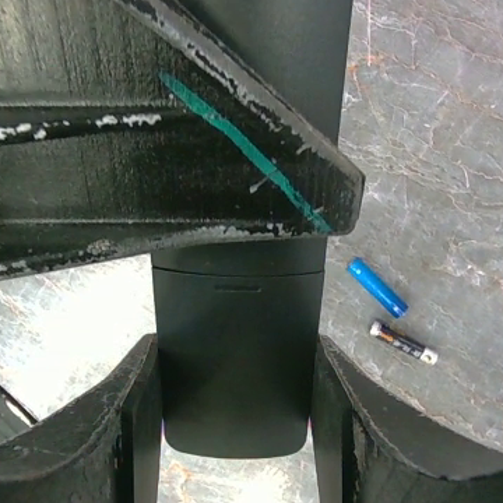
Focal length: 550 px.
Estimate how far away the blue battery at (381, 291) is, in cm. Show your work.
True size ≈ 4.3 cm
Opposite edges: (351, 261), (403, 314)
Size in pixels = sqrt((403 - 351)^2 + (314 - 261)^2) = 74 px
Depth = focal length * true size / size in pixels = 550 * 4.3 / 74 = 32.0 cm
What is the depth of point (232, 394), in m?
0.129
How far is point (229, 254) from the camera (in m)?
0.114
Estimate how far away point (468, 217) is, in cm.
32.9
